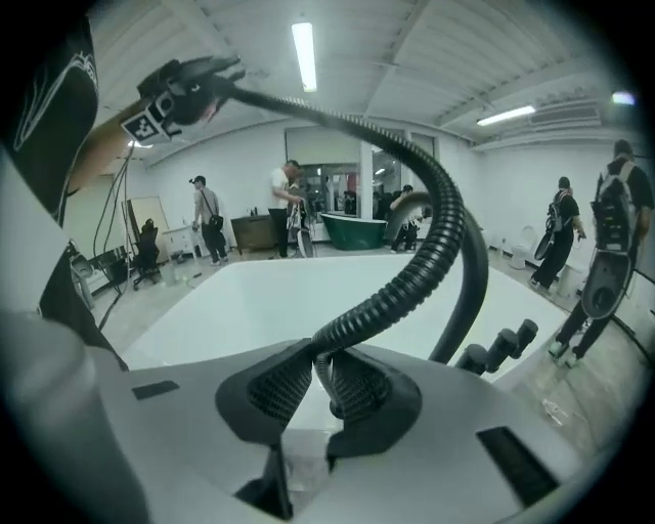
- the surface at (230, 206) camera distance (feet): 9.5
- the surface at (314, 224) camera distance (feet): 10.5
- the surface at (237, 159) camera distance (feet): 8.4
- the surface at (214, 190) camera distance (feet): 8.9
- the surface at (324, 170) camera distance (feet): 9.5
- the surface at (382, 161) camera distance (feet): 9.2
